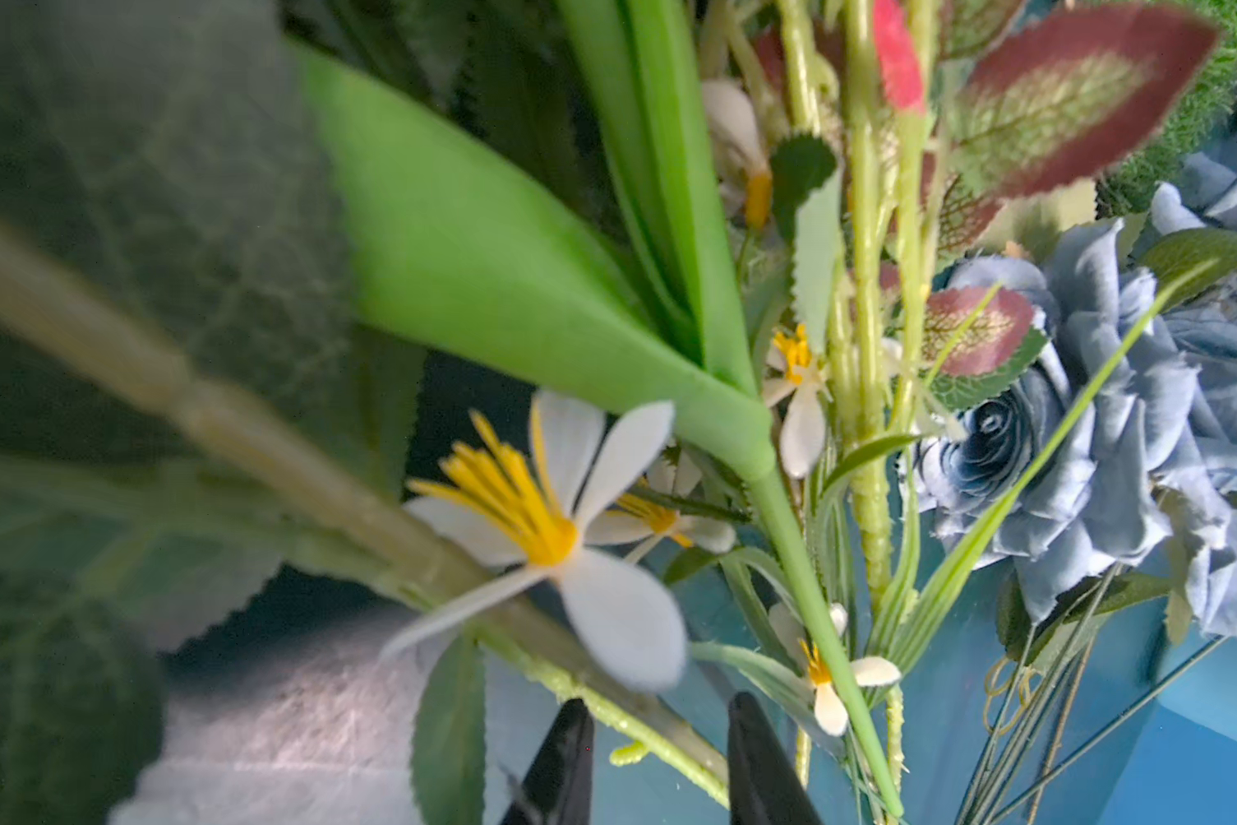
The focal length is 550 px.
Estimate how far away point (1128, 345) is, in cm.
13.2
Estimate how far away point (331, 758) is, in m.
0.096
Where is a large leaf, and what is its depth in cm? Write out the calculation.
Pixel: (1077, 85)
Opposite edges: (1039, 21), (1122, 157)
Span in pixels = √((1122 − 1039)² + (157 − 21)²) = 159 px
True span ≈ 1.8 cm
Depth = focal length × true span / span in pixels = 550 × 1.8 / 159 = 6.2 cm
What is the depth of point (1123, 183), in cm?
19.4
